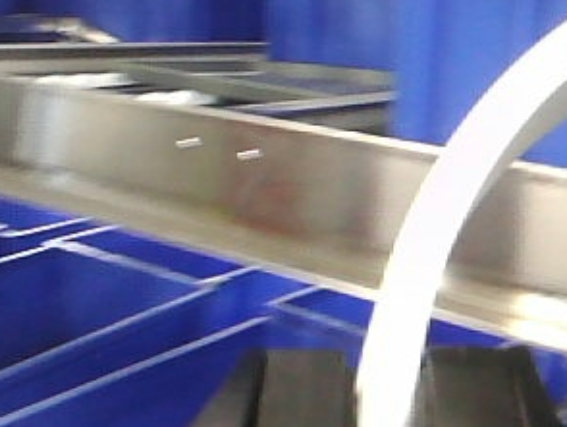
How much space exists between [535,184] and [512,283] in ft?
0.209

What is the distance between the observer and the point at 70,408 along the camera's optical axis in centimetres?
111.8

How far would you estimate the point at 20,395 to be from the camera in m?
1.179

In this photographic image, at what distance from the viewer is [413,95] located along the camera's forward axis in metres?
0.655

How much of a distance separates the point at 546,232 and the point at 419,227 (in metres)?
0.453

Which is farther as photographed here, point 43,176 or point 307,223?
point 43,176

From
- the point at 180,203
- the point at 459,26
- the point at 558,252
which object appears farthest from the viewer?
the point at 180,203

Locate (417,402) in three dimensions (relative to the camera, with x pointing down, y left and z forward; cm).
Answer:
(2.0, -1.4, 10.1)

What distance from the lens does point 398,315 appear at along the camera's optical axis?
0.107 m

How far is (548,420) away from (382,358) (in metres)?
0.019

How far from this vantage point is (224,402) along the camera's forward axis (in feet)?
0.341

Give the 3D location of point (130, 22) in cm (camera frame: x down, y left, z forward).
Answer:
(-26.1, 20.8, 130.6)

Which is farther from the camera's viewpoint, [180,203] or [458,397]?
[180,203]

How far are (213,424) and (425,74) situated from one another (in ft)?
1.860

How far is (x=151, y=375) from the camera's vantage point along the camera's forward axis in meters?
1.201

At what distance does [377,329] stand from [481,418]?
17 millimetres

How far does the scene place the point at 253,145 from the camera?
650mm

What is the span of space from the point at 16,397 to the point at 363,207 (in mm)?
703

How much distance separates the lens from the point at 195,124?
679 millimetres

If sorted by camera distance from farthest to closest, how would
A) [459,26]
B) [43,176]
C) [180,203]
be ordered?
[43,176] > [180,203] > [459,26]

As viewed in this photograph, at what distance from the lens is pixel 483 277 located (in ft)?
1.878

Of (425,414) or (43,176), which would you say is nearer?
(425,414)

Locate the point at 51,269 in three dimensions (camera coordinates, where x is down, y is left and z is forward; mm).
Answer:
(90, 380, 1628)
